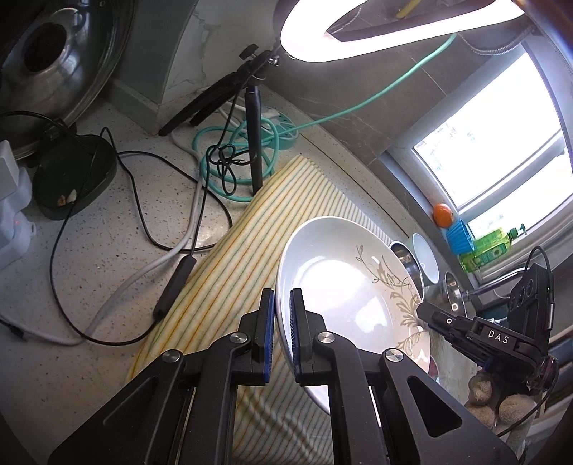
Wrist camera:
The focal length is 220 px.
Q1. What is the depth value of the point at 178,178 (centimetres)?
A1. 26.9 cm

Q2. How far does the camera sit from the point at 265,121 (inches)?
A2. 11.8 in

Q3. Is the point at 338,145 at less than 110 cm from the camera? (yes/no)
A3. Yes

